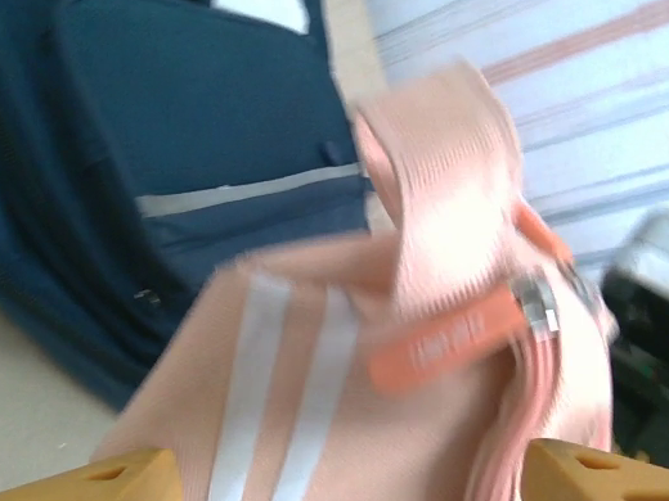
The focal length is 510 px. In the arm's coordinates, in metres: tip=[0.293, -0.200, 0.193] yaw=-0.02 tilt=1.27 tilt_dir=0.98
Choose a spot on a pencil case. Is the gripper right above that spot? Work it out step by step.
Pencil case: at (359, 452)
Going straight down, the gripper lands at: (284, 475)
Offset right in the picture ≈ 0.010 m
Offset up in the picture ≈ 0.004 m
Picture right, in the arm's axes = (cos(yaw), sin(yaw)) = (cos(-0.02), sin(-0.02)) = (1.000, -0.020)
Picture up, in the arm's axes = (-sin(yaw), cos(yaw)) = (0.020, 1.000)
Move = offset right * picture right + offset up * picture up = 0.010 * (1.000, -0.020) + 0.004 * (0.020, 1.000) = (0.010, 0.004) m
New position = tip + move = (0.293, -0.200) + (0.010, 0.004) = (0.303, -0.196) m
Distance to move = sqrt(0.010^2 + 0.004^2) = 0.011 m
Lined up (within 0.02 m)? 0.011 < 0.02, so yes
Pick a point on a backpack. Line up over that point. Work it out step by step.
Backpack: at (180, 130)
Going straight down, the gripper lands at: (284, 475)
Offset right in the picture ≈ 0.031 m, ignoring height (the point only appears left of the landing spot because of the viewpoint)
Offset up in the picture ≈ 0.166 m
Picture right, in the arm's axes = (cos(yaw), sin(yaw)) = (cos(-0.02), sin(-0.02)) = (1.000, -0.020)
Picture up, in the arm's axes = (-sin(yaw), cos(yaw)) = (0.020, 1.000)
Move = offset right * picture right + offset up * picture up = 0.031 * (1.000, -0.020) + 0.166 * (0.020, 1.000) = (0.034, 0.165) m
New position = tip + move = (0.293, -0.200) + (0.034, 0.165) = (0.327, -0.035) m
Distance to move = sqrt(0.034^2 + 0.165^2) = 0.168 m
Lined up already (within 0.02 m)? 0.168 >= 0.02, so no
